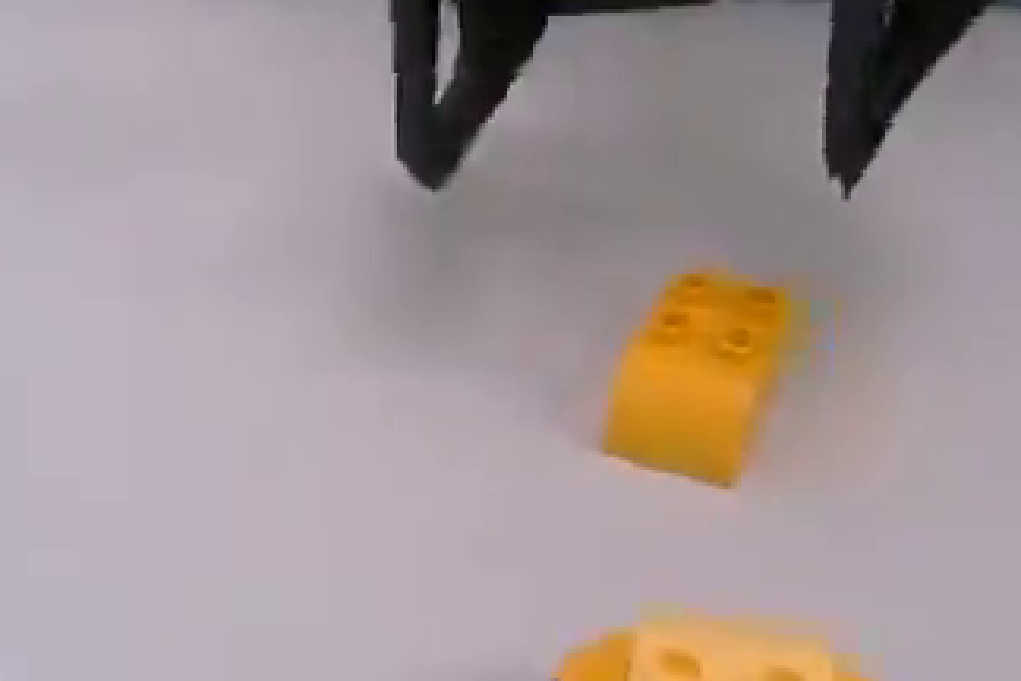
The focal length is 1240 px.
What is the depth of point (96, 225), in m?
0.354
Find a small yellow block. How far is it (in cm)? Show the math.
Position in the image: (697, 370)
Edge pixels: (631, 345), (765, 400)
Apparent size = √((765 - 631)² + (400 - 345)²) = 145 px
True size ≈ 3.3 cm
Depth = focal length × true size / apparent size = 1240 × 3.3 / 145 = 28.2 cm
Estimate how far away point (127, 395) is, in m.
0.297
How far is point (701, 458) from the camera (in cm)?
27.4
